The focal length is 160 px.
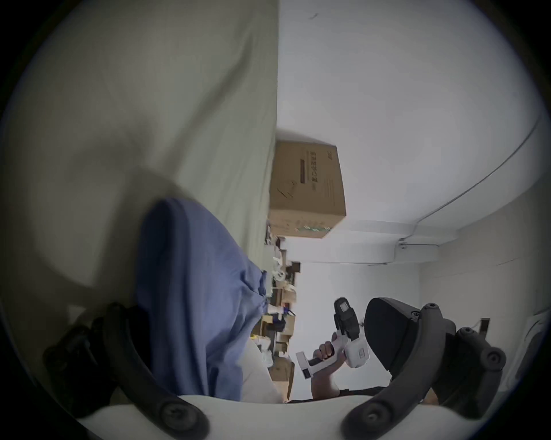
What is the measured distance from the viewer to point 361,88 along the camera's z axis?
66.0 cm

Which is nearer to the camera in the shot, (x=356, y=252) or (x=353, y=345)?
(x=353, y=345)

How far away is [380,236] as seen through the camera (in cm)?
270.1

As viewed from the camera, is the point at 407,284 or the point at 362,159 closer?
the point at 362,159

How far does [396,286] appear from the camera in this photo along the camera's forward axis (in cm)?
328.2

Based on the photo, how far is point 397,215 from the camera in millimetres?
2035

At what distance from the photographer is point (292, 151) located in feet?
3.752

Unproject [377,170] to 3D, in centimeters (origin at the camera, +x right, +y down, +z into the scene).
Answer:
(95.9, -48.1, 130.3)

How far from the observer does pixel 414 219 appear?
2.087 m

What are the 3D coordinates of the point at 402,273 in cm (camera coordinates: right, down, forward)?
(341.2, 143.3, 338.9)

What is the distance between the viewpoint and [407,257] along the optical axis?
3083 mm

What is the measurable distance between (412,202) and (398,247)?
2121 mm

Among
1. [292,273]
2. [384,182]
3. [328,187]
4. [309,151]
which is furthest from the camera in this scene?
[292,273]

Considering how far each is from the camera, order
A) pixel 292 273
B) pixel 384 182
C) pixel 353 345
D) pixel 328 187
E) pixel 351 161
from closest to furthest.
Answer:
1. pixel 353 345
2. pixel 328 187
3. pixel 351 161
4. pixel 384 182
5. pixel 292 273

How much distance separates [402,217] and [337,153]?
1.778 m

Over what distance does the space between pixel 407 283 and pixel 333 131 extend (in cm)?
456.2

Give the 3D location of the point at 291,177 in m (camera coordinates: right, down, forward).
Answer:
(0.103, -0.284, 1.046)

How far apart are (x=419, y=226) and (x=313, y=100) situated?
10.189 ft

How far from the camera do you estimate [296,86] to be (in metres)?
0.728

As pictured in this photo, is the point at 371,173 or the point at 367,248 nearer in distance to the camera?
the point at 371,173

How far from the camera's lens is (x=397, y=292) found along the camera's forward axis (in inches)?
126.81

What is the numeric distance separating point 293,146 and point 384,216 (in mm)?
1876

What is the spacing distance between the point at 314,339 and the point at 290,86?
4.121 metres
